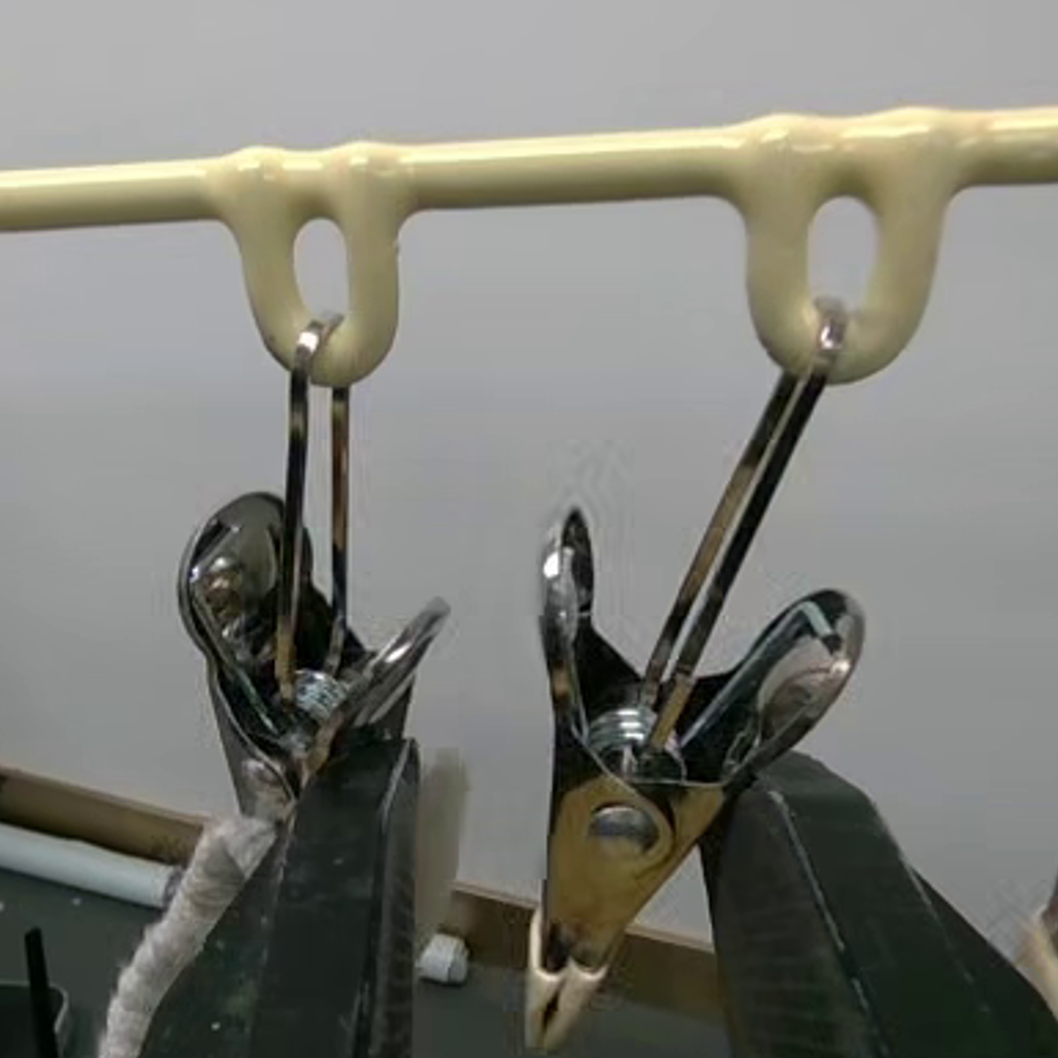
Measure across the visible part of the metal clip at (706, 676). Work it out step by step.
Real span ~ 2.5 cm
Opposite edges: (549, 671), (845, 681)
Span in pixels = sqrt((845 - 549)**2 + (681 - 671)**2) = 296 px
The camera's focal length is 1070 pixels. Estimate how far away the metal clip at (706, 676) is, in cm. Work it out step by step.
Distance = focal length * real span / span in pixels = 1070 * 2.5 / 296 = 9.0 cm
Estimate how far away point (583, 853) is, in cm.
9.4
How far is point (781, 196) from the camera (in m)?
0.092
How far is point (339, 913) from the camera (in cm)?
7.2
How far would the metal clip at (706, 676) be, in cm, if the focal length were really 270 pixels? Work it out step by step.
Distance = focal length * real span / span in pixels = 270 * 2.5 / 296 = 2.3 cm
